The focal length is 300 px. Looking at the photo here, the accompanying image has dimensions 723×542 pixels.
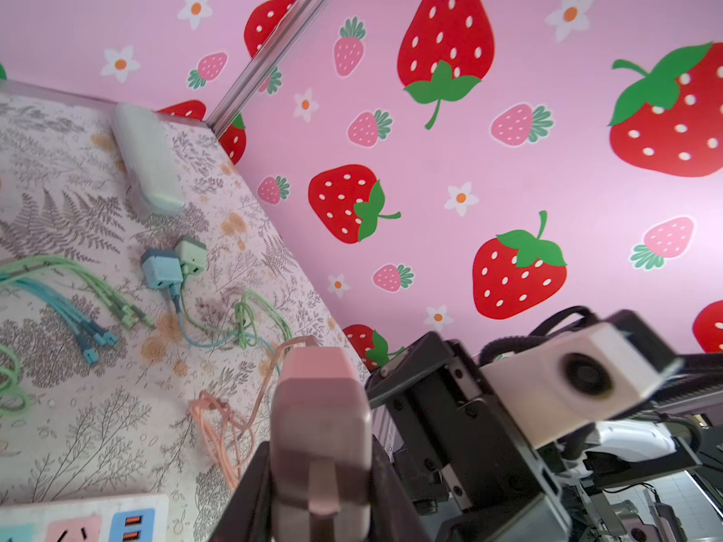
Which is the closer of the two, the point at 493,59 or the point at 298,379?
the point at 298,379

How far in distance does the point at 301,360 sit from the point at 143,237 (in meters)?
0.420

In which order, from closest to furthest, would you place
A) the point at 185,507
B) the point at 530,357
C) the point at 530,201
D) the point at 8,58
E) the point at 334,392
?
the point at 334,392 < the point at 530,357 < the point at 185,507 < the point at 8,58 < the point at 530,201

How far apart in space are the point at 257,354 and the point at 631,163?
706 mm

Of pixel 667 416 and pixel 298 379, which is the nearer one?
pixel 298 379

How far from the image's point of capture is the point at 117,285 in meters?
0.334

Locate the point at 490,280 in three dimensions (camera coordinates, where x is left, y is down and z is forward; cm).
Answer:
(-27.4, 2.1, 70.3)

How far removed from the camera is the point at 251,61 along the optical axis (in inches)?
26.07

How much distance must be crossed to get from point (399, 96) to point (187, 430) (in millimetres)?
657

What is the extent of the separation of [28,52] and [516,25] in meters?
0.737

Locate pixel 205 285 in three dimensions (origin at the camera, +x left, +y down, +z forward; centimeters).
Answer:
(24.7, 2.1, 45.1)

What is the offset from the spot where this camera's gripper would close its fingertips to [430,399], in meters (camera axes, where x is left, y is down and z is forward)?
(-0.060, 0.029, 0.124)

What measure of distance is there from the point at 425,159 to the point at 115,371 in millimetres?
628

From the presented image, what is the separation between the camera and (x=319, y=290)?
0.808 m

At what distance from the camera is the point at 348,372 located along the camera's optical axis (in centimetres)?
9.5

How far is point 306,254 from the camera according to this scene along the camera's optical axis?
789 mm

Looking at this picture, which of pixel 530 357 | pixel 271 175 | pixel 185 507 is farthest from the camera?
pixel 271 175

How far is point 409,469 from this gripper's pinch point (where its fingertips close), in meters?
0.459

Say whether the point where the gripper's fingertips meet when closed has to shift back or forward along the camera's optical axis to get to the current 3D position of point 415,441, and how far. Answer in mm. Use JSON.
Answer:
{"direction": "forward", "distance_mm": 120}

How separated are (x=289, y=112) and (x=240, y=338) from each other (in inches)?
20.31

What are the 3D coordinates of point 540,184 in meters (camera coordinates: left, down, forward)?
(-0.332, -0.151, 0.633)

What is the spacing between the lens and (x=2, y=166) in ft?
0.940

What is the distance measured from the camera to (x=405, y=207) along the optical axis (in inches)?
27.53

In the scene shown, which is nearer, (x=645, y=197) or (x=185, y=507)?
(x=185, y=507)

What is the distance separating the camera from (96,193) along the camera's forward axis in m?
0.366

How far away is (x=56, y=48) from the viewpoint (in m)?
0.370

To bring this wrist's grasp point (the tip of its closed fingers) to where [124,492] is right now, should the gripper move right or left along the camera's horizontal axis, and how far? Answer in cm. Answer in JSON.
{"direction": "left", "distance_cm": 20.8}
